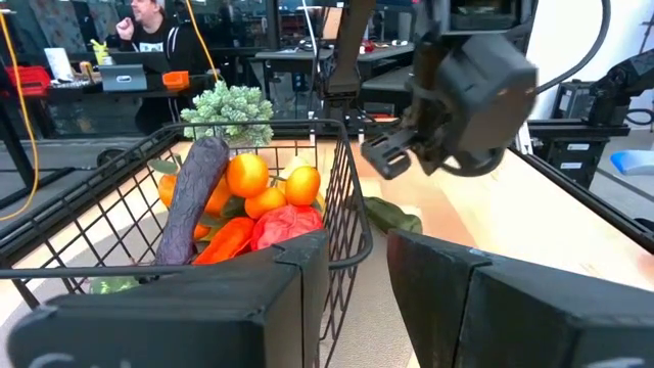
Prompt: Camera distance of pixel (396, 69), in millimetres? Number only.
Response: 1154

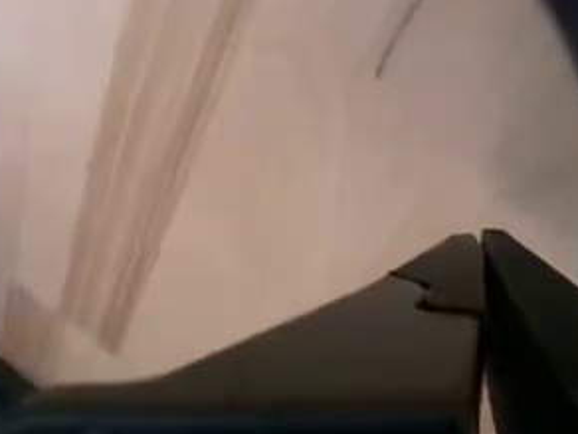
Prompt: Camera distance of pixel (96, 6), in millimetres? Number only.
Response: 138

